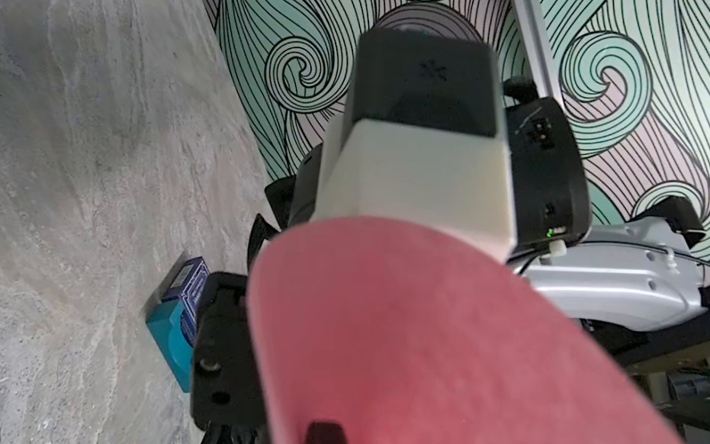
**Question:** Say the depth of point x=653, y=129. A rough figure will do. Reply in plain English.
**Answer:** It's 76 centimetres away.

**Question:** What's farther from the viewpoint: point x=210, y=137 or point x=599, y=102? Reply in plain English.
**Answer:** Point x=599, y=102 is further.

**Question:** What's the z-distance of point x=69, y=65 from the camera? A rough figure will do. Reply in plain English.
**Answer:** Maybe 40 centimetres.

